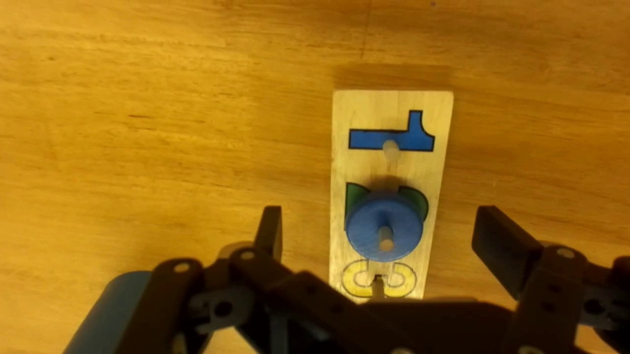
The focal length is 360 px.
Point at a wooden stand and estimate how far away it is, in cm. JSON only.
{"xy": [389, 103], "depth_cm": 16.0}
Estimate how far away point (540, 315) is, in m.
0.081
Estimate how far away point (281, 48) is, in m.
0.166
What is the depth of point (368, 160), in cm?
17.1
